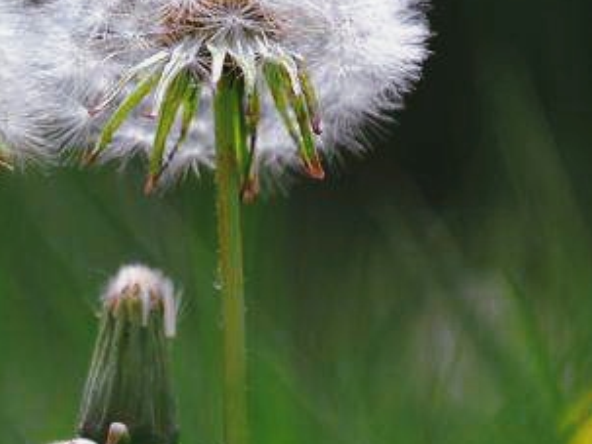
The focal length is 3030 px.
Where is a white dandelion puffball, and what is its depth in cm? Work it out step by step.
Location: (227, 8)
Endpoints: (43, 4), (426, 24)
Size in pixels = √((426 - 43)² + (24 - 4)²) = 384 px
Physical size ≈ 4.6 cm
Depth = focal length · physical size / size in pixels = 3030 · 4.6 / 384 = 36.3 cm
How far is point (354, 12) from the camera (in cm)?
36.4
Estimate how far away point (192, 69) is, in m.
0.351
